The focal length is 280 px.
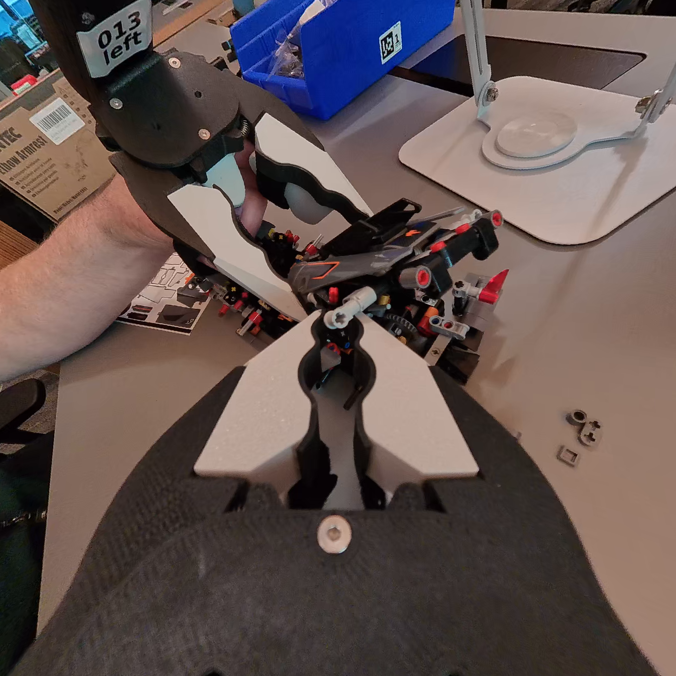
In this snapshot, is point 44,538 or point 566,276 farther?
point 44,538

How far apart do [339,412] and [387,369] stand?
0.120m

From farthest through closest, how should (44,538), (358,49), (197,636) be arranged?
(358,49) > (44,538) > (197,636)

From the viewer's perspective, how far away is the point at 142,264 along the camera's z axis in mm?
270

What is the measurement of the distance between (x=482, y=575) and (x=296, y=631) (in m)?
0.029

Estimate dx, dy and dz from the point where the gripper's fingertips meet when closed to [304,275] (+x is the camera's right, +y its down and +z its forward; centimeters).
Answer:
(-2.0, -2.1, 0.8)

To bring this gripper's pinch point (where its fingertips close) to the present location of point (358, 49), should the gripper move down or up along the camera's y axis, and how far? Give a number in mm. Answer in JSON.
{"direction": "up", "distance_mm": 369}

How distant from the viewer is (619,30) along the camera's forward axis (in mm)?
307

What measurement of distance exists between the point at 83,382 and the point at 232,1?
1647 mm

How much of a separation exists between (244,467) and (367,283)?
8.9 centimetres

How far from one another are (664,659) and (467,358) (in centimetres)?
13.9

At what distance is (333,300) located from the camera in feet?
0.450

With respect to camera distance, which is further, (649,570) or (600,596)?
(649,570)

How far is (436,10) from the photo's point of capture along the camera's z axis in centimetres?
41.0

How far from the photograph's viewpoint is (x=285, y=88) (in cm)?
40.4

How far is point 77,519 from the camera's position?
0.750 feet

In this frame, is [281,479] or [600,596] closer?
[600,596]

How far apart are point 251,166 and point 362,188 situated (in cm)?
15.7

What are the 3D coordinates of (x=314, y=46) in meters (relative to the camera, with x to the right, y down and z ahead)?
(-0.029, -0.353, 0.343)

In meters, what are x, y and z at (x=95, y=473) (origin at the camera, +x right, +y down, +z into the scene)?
(-0.210, 0.117, 0.246)

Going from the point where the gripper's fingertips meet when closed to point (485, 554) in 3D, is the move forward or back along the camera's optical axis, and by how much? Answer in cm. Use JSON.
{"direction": "back", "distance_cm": 10.5}

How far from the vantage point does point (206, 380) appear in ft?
0.841

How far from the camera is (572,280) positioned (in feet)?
0.643

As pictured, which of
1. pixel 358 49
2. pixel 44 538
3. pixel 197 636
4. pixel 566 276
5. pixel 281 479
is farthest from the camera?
pixel 358 49

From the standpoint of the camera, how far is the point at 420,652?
38 mm

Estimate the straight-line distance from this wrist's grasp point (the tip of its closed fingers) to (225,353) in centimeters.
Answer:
15.7

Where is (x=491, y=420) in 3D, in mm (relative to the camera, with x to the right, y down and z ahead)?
(41, 22, 76)
